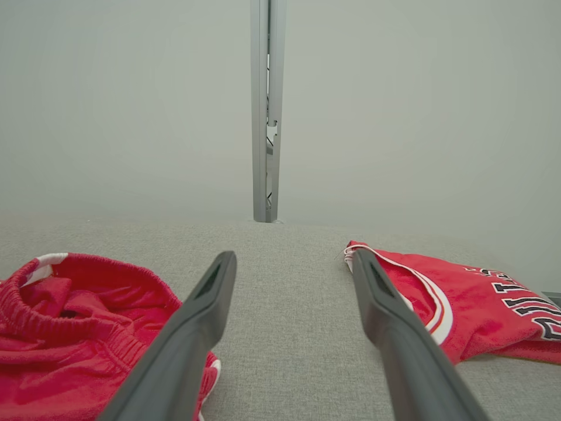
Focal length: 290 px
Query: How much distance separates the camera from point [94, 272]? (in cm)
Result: roughly 23.4 cm
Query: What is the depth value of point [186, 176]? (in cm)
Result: roughly 65.7 cm
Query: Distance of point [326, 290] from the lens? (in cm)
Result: roughly 31.5 cm
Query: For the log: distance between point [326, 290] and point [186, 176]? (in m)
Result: roughly 0.462 m
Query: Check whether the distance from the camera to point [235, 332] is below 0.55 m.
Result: yes
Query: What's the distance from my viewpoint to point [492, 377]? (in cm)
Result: roughly 22.6 cm
